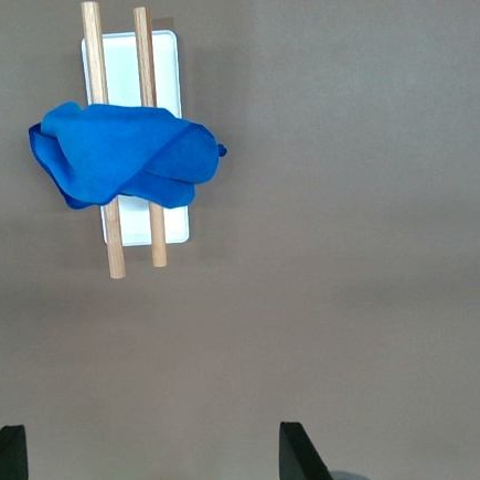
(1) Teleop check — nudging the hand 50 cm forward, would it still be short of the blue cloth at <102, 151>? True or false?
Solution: False.
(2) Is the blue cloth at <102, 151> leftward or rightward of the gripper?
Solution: left
